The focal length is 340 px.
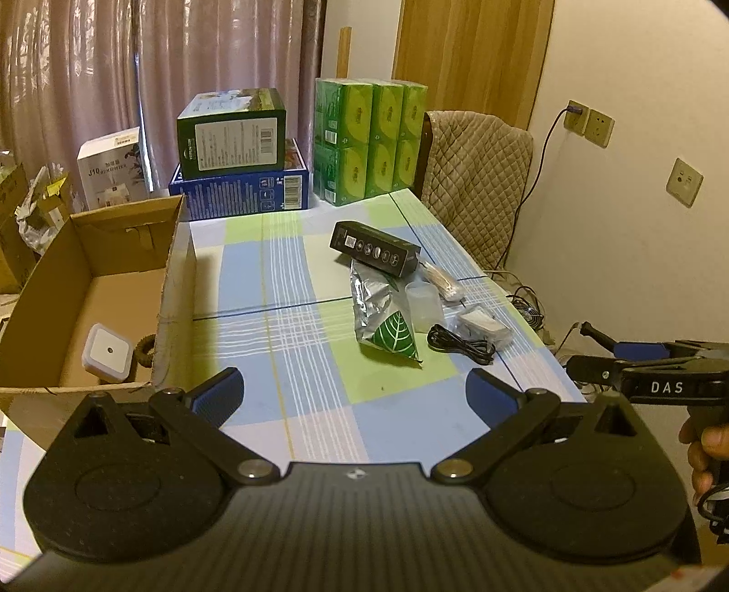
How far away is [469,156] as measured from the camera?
871mm

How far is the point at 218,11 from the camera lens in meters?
1.024

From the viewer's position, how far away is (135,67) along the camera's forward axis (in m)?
1.015

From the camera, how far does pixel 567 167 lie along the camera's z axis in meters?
0.826

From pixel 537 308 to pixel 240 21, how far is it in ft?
5.472

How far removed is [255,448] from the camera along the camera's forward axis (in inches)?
12.54

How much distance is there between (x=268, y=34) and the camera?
3.788 feet

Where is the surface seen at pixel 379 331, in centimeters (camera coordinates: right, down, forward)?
(2.8, 5.3, 41.6)

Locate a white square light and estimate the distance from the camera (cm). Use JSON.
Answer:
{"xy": [107, 353], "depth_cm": 32.7}

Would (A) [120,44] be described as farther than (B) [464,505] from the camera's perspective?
Yes

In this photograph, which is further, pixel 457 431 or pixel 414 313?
pixel 414 313

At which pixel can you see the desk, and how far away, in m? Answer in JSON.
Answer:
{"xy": [319, 410], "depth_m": 0.365}

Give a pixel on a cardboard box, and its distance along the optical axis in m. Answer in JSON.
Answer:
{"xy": [105, 291], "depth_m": 0.449}

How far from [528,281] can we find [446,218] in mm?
399

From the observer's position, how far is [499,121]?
0.846 m

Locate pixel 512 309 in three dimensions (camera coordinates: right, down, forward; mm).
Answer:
(259, 36, 524)

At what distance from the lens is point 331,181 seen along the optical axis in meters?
0.690

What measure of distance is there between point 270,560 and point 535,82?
1.195 metres

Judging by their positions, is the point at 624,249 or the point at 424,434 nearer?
the point at 424,434

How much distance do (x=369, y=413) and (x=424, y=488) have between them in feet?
1.083
